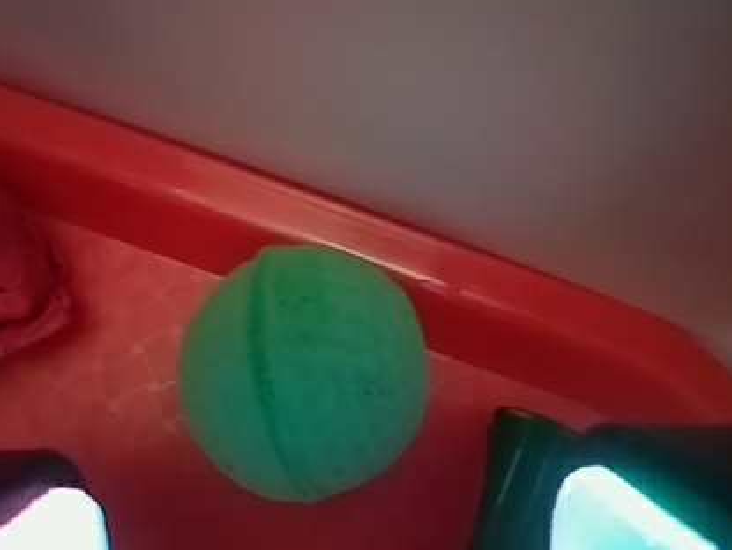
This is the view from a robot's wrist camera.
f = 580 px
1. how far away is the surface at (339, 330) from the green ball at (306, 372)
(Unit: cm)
0.8 centimeters
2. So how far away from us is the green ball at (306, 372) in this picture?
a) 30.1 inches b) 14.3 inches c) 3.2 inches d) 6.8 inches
c
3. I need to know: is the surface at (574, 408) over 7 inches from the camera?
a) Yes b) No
b
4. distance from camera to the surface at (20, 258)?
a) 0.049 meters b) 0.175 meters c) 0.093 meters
c
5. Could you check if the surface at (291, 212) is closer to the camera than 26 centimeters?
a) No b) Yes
b
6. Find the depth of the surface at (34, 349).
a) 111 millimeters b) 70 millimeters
a
